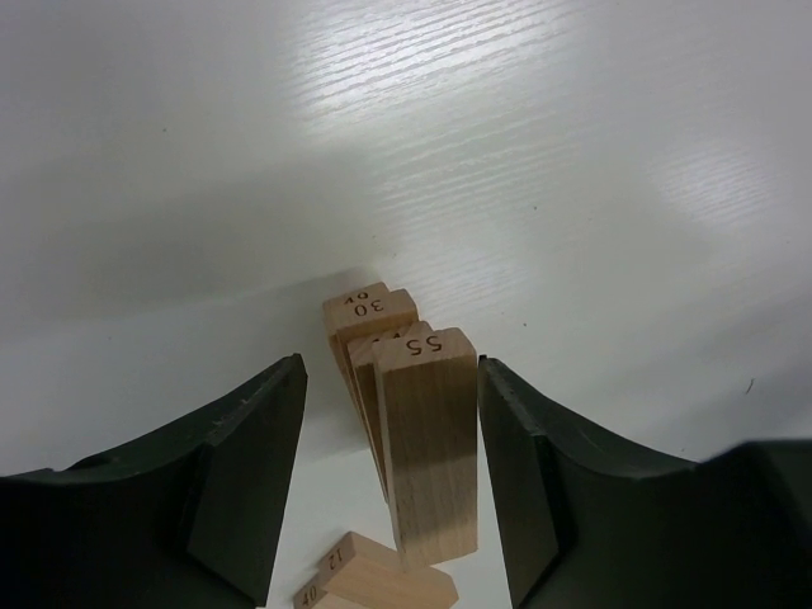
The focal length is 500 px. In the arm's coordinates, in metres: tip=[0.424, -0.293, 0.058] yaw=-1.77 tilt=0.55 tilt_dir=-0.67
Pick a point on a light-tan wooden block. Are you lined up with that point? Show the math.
Light-tan wooden block: pixel (426, 371)
Going straight down, the gripper lands at: (388, 367)
Offset right in the image: about 0.003 m
Offset up in the image: about 0.014 m
Image right, in the arm's axes = (cos(yaw), sin(yaw)) = (cos(-1.77), sin(-1.77)) = (-0.198, -0.980)
Image up, in the arm's axes = (-sin(yaw), cos(yaw)) = (0.980, -0.198)
Move = offset right * image right + offset up * image up = 0.003 * (-0.198, -0.980) + 0.014 * (0.980, -0.198) = (0.013, -0.006) m
New position = tip + move = (0.424, -0.293) + (0.013, -0.006) = (0.437, -0.299) m
Distance to move = sqrt(0.013^2 + (-0.006)^2) = 0.014 m
Lined up (within 0.02 m)? 0.014 < 0.02, so yes
